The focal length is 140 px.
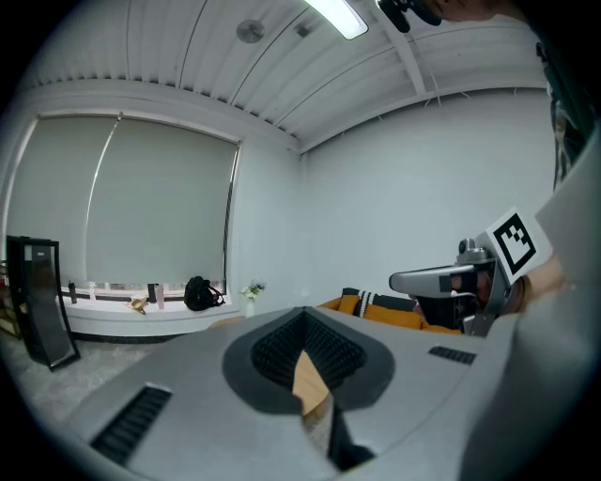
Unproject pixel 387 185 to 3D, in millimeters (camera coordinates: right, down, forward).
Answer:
(904, -563, 1305)

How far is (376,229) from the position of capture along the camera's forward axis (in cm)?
137.9

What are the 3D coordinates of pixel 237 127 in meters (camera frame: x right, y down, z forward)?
(-0.853, -1.495, 1.509)

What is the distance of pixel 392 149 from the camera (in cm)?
125.1

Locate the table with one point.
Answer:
(310, 380)

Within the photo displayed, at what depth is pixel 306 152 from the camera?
2.20 meters

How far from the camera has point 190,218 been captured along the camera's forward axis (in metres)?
1.39

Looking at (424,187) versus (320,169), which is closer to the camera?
(424,187)

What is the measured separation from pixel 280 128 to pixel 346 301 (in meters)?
2.52

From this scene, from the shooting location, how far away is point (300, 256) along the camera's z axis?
2.12 meters

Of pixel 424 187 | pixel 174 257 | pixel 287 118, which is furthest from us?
pixel 287 118

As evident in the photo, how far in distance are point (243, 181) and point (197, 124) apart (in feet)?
3.20

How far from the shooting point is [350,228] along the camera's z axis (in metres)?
1.59

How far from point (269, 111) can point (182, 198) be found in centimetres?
158.8

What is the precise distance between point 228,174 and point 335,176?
1.43 m

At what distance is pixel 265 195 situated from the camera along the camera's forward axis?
182.4 cm

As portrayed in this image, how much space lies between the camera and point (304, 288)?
202.3 centimetres

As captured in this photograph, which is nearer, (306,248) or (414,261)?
(414,261)
